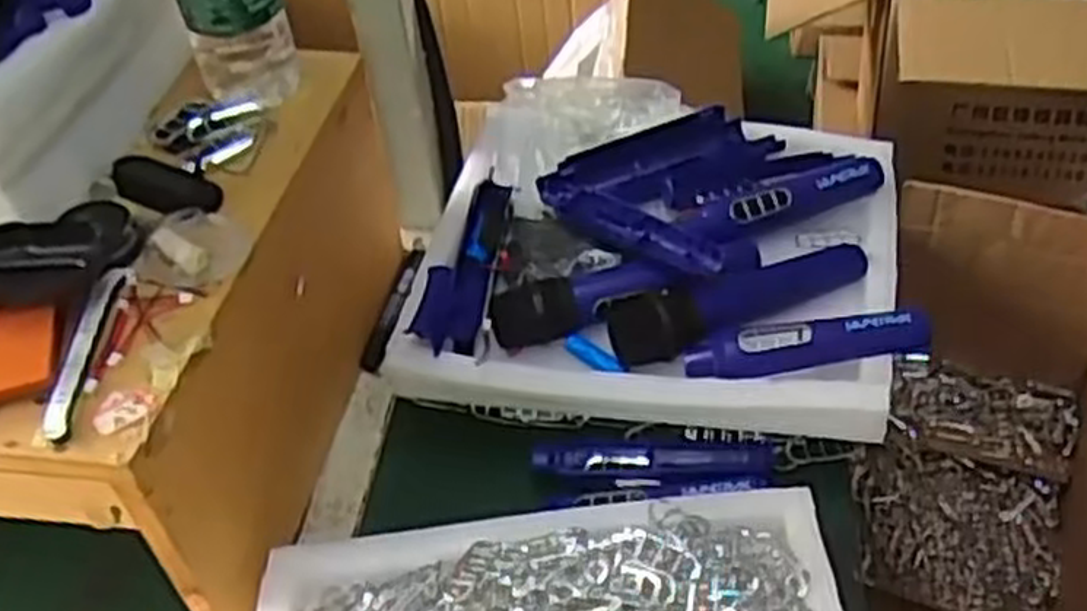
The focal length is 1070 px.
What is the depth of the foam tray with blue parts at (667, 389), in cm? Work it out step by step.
Edge pixels: (419, 264), (897, 297)
Physical size ≈ 37.4 cm
Size in pixels = sqrt((897 - 419)^2 + (297 - 264)^2) = 479 px
Depth = focal length * physical size / size in pixels = 1070 * 37.4 / 479 = 83.5 cm
